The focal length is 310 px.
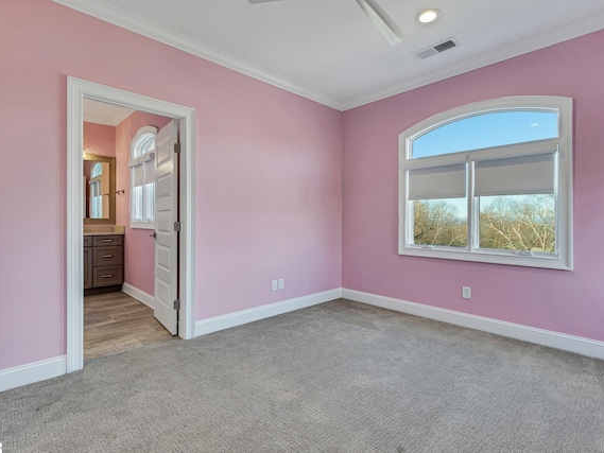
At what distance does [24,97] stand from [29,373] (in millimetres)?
1971

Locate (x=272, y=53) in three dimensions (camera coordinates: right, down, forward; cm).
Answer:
(-30, -178, 322)

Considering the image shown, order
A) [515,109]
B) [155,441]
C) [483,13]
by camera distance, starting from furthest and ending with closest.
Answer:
[515,109], [483,13], [155,441]

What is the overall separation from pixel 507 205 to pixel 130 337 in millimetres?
4076

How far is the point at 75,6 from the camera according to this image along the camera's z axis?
95.8 inches

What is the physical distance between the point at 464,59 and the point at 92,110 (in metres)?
5.27

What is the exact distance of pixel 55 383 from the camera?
2276 mm

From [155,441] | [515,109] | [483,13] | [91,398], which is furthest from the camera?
[515,109]

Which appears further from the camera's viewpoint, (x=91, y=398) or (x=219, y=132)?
(x=219, y=132)

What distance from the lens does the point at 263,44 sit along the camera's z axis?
303cm

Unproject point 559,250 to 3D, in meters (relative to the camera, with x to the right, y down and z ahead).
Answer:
(2.37, 0.22, 2.78)

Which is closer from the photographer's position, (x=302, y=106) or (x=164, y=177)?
(x=164, y=177)

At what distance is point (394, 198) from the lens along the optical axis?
13.3 ft

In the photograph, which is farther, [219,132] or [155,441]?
[219,132]

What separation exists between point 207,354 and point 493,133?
141 inches

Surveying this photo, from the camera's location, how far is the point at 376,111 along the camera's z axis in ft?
13.9

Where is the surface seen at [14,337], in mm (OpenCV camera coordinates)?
(-2012, 782, 2245)

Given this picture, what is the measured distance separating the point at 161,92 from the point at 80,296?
1.88 meters

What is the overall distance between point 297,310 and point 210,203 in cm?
178

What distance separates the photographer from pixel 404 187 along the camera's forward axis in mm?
3943

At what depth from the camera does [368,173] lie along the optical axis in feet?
14.3

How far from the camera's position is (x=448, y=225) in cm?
366

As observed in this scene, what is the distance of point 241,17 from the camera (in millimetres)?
2619
